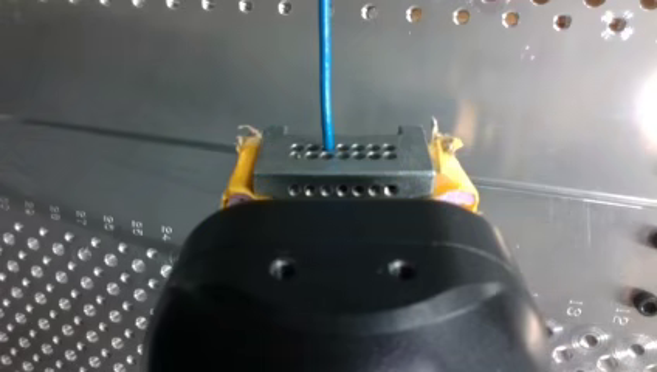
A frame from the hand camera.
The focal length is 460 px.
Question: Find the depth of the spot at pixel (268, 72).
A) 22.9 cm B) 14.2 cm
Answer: A

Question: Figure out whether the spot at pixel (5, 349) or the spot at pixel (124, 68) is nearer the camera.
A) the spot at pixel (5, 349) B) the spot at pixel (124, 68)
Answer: B

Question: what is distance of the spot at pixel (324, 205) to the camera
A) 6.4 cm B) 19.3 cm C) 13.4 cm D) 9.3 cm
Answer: D

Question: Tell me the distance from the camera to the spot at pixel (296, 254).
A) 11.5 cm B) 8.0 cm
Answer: B

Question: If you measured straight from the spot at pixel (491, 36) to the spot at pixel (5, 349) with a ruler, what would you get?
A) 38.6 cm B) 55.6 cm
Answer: A

